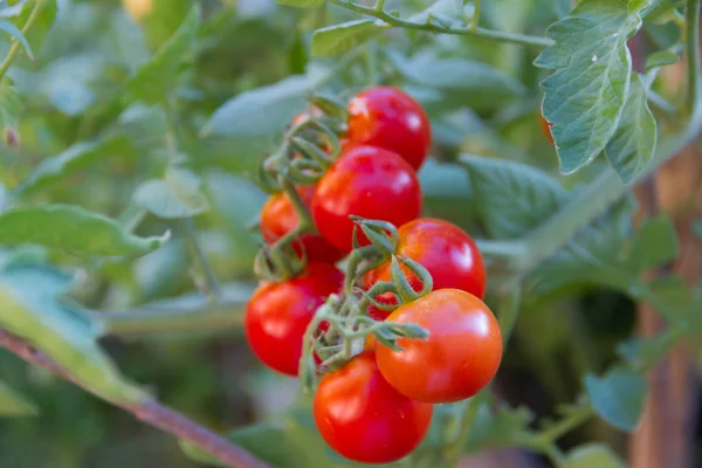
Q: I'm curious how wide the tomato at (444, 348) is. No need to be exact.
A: 0.03 m.
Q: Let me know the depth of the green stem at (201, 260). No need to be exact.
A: 0.39 m.
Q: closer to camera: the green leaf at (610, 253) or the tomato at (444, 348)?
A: The tomato.
